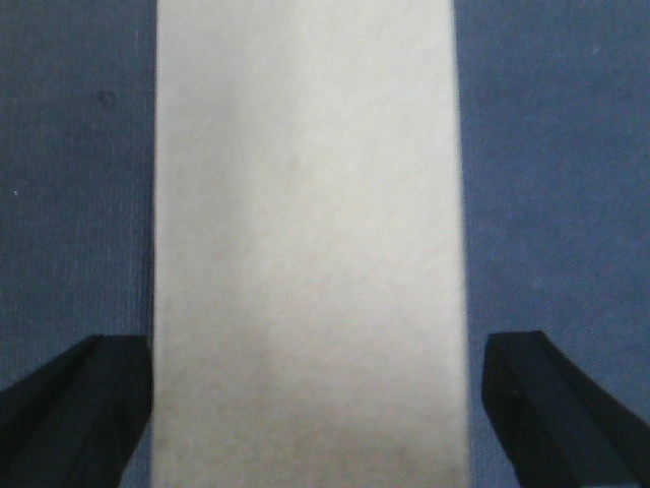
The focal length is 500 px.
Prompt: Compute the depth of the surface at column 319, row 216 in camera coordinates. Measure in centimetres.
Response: 11.1 centimetres

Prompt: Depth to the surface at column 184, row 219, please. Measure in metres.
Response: 0.112 metres

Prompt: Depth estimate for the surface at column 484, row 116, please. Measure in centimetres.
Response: 26.7 centimetres

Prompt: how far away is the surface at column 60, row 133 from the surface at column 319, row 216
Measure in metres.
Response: 0.195 metres

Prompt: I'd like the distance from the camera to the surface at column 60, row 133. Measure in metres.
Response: 0.253 metres

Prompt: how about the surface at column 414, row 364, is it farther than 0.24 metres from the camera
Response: No

